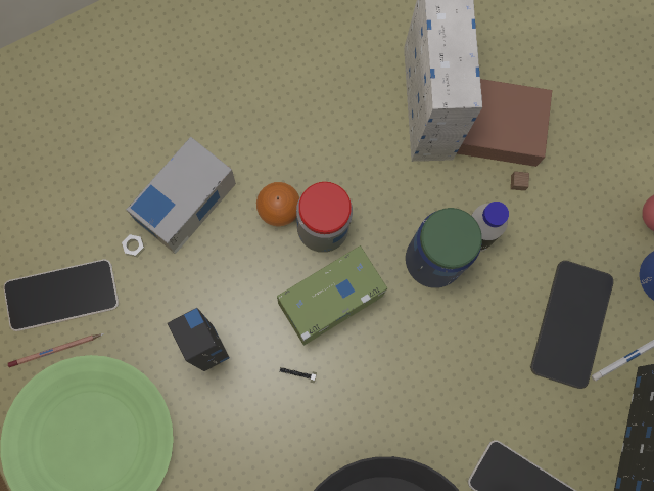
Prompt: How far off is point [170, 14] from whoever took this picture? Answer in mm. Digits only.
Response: 1228

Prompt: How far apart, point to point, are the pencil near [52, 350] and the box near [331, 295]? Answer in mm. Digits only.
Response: 374

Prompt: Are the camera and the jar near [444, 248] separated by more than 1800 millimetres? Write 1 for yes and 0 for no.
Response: 0

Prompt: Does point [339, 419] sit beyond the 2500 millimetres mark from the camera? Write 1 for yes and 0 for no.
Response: 0

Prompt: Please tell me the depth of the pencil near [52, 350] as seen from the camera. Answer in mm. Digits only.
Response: 1119

